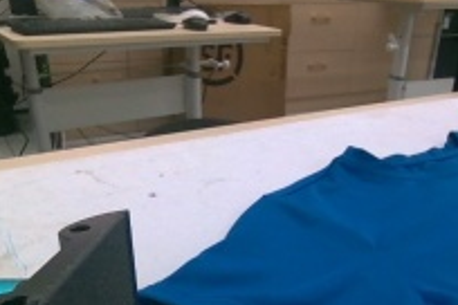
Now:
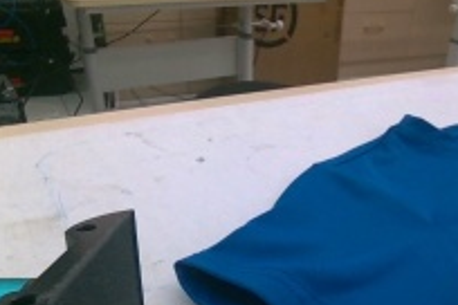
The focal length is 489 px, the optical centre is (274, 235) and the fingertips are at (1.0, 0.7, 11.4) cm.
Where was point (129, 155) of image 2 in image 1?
[80, 193]
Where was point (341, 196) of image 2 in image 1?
[291, 225]
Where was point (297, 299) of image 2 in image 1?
out of view
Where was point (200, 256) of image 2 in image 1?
[156, 287]
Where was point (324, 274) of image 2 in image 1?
[276, 299]
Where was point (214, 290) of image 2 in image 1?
out of view
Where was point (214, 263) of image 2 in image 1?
[169, 294]
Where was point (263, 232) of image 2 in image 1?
[216, 262]
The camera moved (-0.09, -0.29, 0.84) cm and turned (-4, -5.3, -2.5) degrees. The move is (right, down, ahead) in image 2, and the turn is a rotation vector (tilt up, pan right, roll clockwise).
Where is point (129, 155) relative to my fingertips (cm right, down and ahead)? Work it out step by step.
Match in image 1: (80, 193)
Lens distortion: small
Without the rotation = (80, 193) rotated by (4, 5.3, 2.5) degrees = (132, 153)
Parallax in x = 132 − 129 = 3 px, too small to triangulate
Depth ≈ 31.6 cm
Right of the camera = (x − centre x) × depth / focal length = (129 − 274) × 31.6 / 489 = -9.4 cm
Down from the camera = (y − centre y) × depth / focal length = (155 − 235) × 31.6 / 489 = -5.2 cm
Offset = (right, down, depth) − fingertips = (-9.4, -5.2, 31.6) − (1.0, 0.7, 11.4) = (-10.4, -5.9, 20.2) cm
Would the fingertips close on that exact spot? no
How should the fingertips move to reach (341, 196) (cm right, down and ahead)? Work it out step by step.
Match in image 1: (291, 225)
Lens distortion: small
Without the rotation = (291, 225) rotated by (4, 5.3, 2.5) degrees = (338, 192)
Parallax in y = 192 − 196 = -4 px, too small to triangulate
Depth ≈ 27.3 cm
Right of the camera = (x − centre x) × depth / focal length = (341 − 274) × 27.3 / 489 = 3.7 cm
Down from the camera = (y − centre y) × depth / focal length = (196 − 235) × 27.3 / 489 = -2.2 cm
Offset = (right, down, depth) − fingertips = (3.7, -2.2, 27.3) − (1.0, 0.7, 11.4) = (2.7, -2.9, 15.9) cm
Would the fingertips close on that exact spot? no
